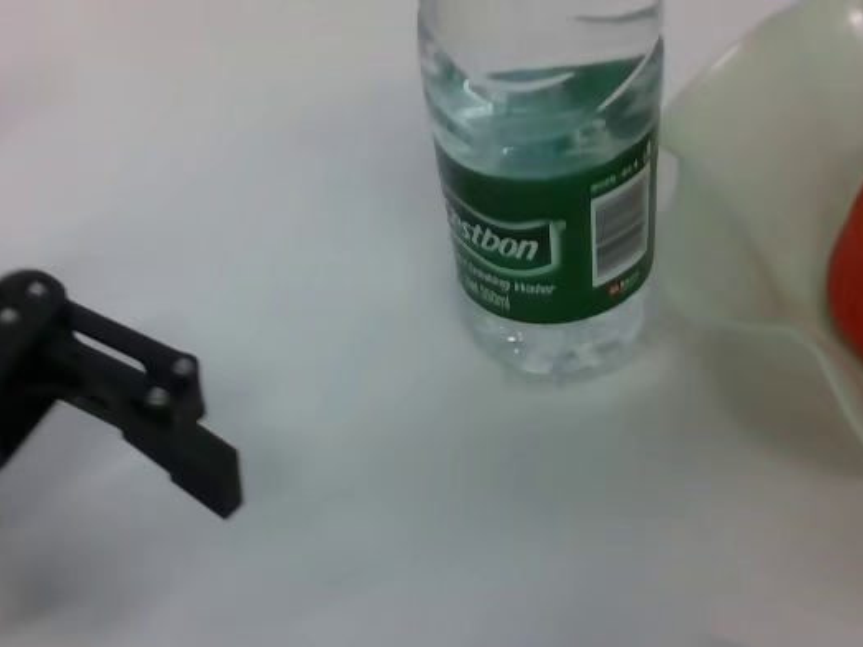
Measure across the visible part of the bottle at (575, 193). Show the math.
Physical size ≈ 5.6 cm
Opposite edges: (443, 193), (655, 193)
Size in the image = 655 - 443 = 212 px
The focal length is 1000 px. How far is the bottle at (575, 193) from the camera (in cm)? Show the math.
Depth = focal length * physical size / size in the image = 1000 * 5.6 / 212 = 26.4 cm
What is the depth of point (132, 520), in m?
0.30
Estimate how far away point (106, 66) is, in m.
0.48
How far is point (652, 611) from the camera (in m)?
0.26
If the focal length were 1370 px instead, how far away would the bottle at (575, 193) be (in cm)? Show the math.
Depth = focal length * physical size / size in the image = 1370 * 5.6 / 212 = 36.2 cm
